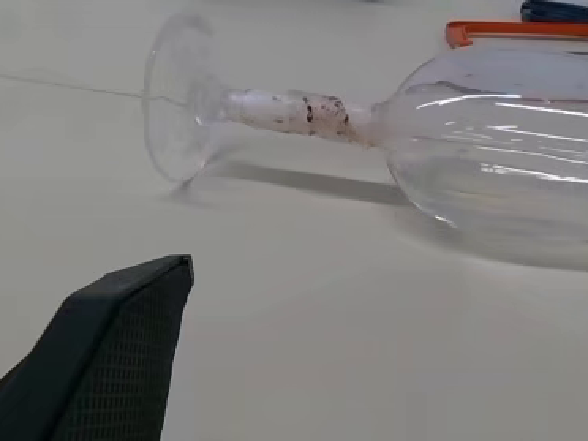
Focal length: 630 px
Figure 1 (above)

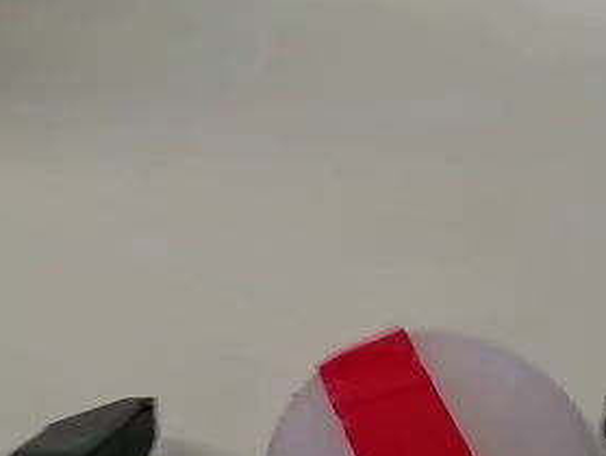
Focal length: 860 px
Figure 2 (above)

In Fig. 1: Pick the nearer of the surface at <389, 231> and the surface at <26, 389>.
Going with the surface at <26, 389>.

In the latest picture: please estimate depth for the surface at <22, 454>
The depth is 76 millimeters.

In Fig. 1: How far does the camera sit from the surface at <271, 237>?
Depth: 229 millimeters.

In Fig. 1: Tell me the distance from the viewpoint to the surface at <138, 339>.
Depth: 79 millimeters.

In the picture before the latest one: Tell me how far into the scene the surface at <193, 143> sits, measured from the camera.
268 millimeters, roughly.

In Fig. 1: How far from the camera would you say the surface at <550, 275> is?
I'd say 210 millimeters.

